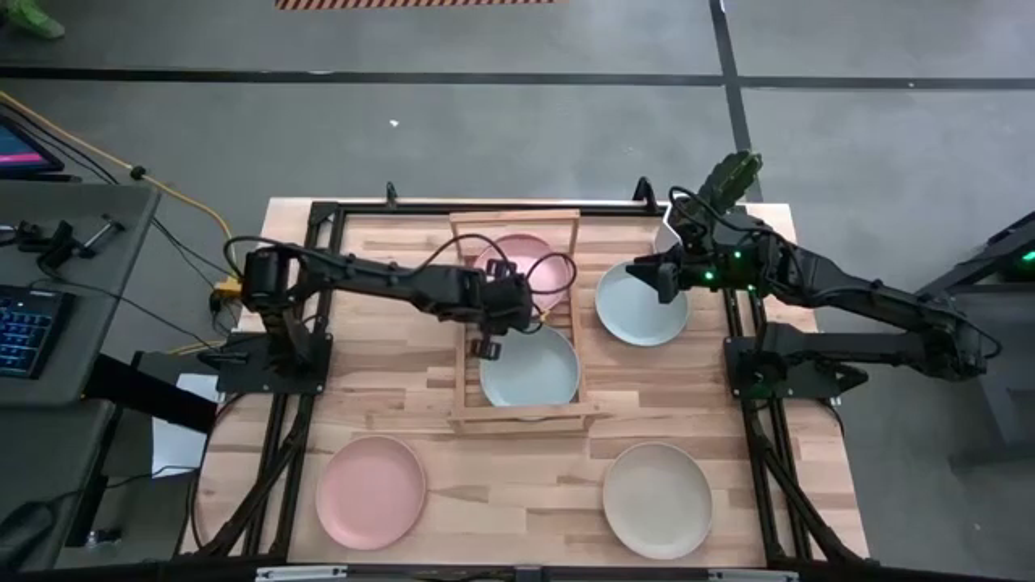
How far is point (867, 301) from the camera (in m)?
0.695
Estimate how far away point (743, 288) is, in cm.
76.6
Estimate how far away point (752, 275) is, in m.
0.744
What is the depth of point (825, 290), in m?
0.700
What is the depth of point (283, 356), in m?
0.898
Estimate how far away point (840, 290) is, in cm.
70.2
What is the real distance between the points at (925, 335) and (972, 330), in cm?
8.9
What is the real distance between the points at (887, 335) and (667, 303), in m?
0.355
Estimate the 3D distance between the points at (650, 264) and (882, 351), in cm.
37.3
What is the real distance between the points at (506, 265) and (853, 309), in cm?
53.8
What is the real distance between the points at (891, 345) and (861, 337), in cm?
4.5
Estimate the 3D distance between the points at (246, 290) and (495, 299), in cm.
35.0
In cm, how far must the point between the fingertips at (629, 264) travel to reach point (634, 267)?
3.2
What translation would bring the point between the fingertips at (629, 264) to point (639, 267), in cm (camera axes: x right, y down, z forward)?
0.7, 0.7, -3.9
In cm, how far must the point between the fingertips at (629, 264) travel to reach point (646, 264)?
5.2
